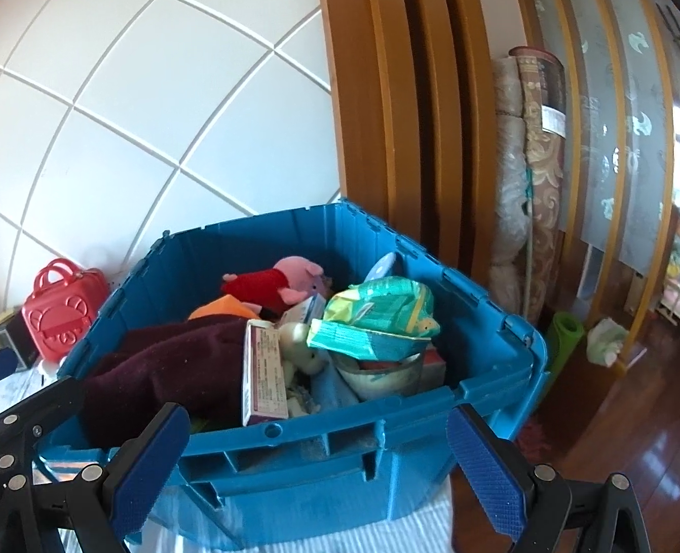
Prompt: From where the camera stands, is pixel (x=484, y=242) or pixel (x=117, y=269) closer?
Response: Pixel (x=117, y=269) is closer to the camera.

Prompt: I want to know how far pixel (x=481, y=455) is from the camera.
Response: 3.1in from the camera.

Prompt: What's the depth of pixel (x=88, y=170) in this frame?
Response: Approximately 24.7in.

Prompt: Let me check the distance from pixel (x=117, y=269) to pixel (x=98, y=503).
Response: Straight line: 37.4in.

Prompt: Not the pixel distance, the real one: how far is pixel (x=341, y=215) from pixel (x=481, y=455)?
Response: It comes to 23.8in.

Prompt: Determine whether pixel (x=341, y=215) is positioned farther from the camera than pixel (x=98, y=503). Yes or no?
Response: yes

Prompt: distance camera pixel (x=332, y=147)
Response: I'd say 33.5in.

